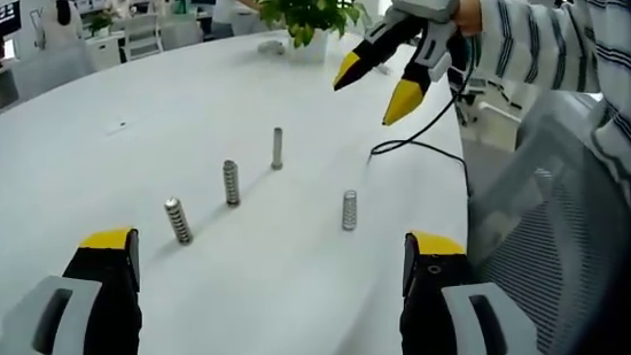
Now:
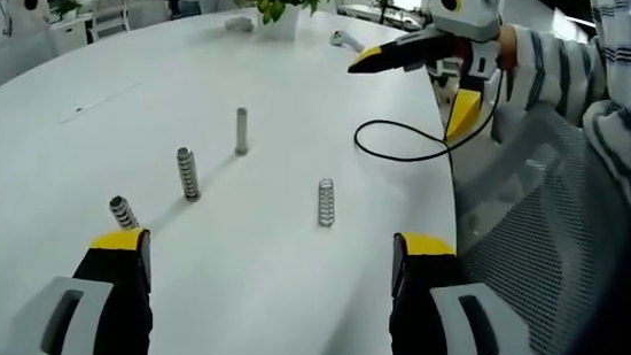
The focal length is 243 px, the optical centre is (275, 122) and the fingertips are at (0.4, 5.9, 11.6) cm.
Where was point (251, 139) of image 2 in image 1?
[285, 155]
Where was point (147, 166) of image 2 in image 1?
[189, 178]
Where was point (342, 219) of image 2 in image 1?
[363, 226]
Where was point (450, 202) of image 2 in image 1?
[464, 212]
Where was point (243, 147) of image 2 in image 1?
[278, 162]
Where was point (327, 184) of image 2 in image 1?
[351, 195]
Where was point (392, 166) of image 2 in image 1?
[412, 179]
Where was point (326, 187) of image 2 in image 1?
[350, 198]
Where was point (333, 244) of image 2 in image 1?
[354, 248]
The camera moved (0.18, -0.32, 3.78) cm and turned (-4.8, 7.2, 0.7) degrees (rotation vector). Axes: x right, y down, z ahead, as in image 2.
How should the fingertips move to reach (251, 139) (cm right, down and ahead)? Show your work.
In image 1: (285, 155)
Lens distortion: small
Corrected for the turn = (285, 155) rotated by (4.8, -7.2, -0.7) degrees = (255, 135)
Shift in x = 255 - 251 = 4 px, too small to triangulate
Depth by eye ≈ 31.4 cm
Right of the camera = (x - centre x) × depth / focal length = (251 - 275) × 31.4 / 243 = -3.1 cm
Down from the camera = (y - centre y) × depth / focal length = (139 - 122) × 31.4 / 243 = 2.2 cm
From the fingertips = (right, down, depth) - fingertips = (-3.1, 2.2, 31.4) - (0.4, 5.9, 11.6) = (-3.5, -3.7, 19.8) cm
Would the fingertips close on that exact spot? no
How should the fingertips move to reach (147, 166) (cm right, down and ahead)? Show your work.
In image 1: (189, 178)
Lens distortion: too large to triangulate
Depth by eye ≈ 25.3 cm
Right of the camera ≈ -15.0 cm
Down from the camera ≈ 5.0 cm
From the fingertips = (right, down, depth) - fingertips = (-15.0, 5.0, 25.3) - (0.4, 5.9, 11.6) = (-15.4, -0.9, 13.7) cm
Would the fingertips close on that exact spot? no
